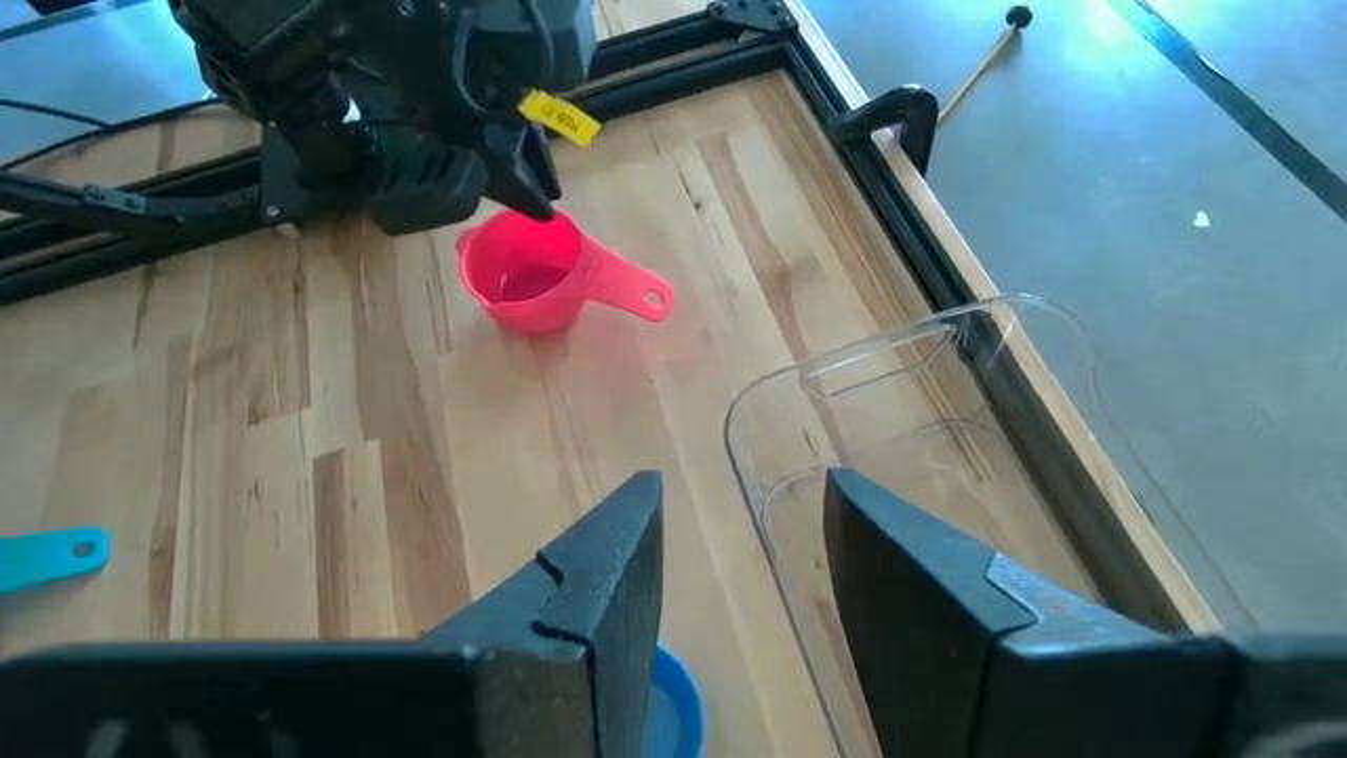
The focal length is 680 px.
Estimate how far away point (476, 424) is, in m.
0.436
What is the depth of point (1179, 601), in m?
0.326
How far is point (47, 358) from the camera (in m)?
0.503
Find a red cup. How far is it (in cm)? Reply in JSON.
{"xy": [535, 266], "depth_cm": 47.7}
